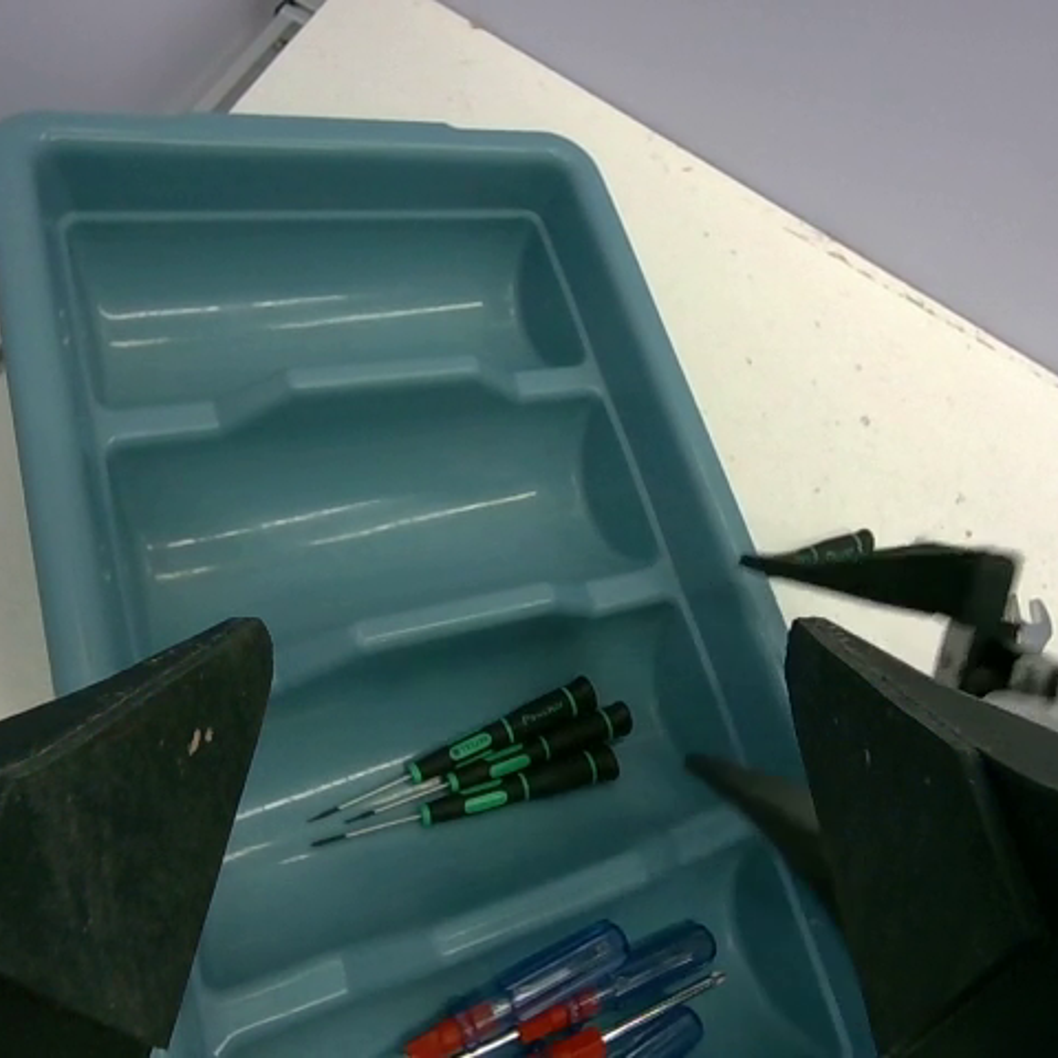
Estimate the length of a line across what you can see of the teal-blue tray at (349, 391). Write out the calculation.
Real span ~ 40.4 cm
Edge pixels: (312, 122), (483, 973)
Apparent span = sqrt((483 - 312)**2 + (973 - 122)**2) = 868 px
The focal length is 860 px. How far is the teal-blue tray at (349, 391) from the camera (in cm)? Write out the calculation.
Depth = focal length * real span / apparent span = 860 * 40.4 / 868 = 40.0 cm
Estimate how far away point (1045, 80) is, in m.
0.535
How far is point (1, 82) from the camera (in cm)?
37.4
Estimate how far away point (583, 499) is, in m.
0.482
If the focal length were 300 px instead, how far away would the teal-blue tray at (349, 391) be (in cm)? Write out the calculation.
Depth = focal length * real span / apparent span = 300 * 40.4 / 868 = 14.0 cm
